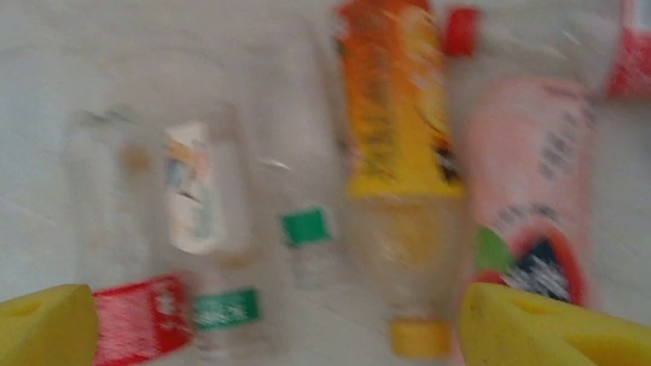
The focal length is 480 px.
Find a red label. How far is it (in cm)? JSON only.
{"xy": [143, 315], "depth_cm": 27.8}
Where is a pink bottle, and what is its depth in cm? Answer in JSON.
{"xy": [532, 126], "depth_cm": 22.8}
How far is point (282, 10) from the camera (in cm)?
35.8
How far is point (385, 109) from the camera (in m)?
0.255
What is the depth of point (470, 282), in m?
0.230
